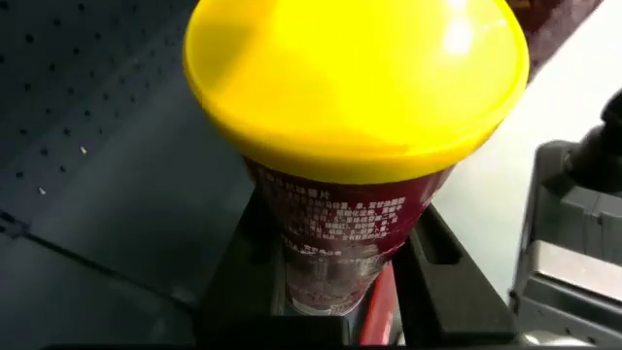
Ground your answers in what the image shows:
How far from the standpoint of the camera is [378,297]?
0.242m

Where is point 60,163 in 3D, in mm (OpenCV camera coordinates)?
(-223, -18, 286)

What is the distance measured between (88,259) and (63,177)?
87 millimetres

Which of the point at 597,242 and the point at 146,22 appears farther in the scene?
the point at 597,242

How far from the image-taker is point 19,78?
24.0 cm

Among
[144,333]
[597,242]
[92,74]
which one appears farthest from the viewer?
[597,242]

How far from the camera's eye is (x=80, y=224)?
0.906 feet

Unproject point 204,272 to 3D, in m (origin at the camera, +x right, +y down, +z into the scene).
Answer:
(-0.085, 0.072, 0.256)

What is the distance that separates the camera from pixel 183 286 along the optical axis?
25.0cm

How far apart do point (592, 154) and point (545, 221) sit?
0.124 meters

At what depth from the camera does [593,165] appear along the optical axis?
46.8 cm

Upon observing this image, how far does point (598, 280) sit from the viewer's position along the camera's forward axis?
1.305ft

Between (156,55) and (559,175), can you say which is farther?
(559,175)

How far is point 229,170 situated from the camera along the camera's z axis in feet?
1.008

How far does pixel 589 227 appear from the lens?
17.45 inches

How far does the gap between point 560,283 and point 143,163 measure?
0.507 metres

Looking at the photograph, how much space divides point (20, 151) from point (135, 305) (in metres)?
0.154

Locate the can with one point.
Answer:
[350,117]
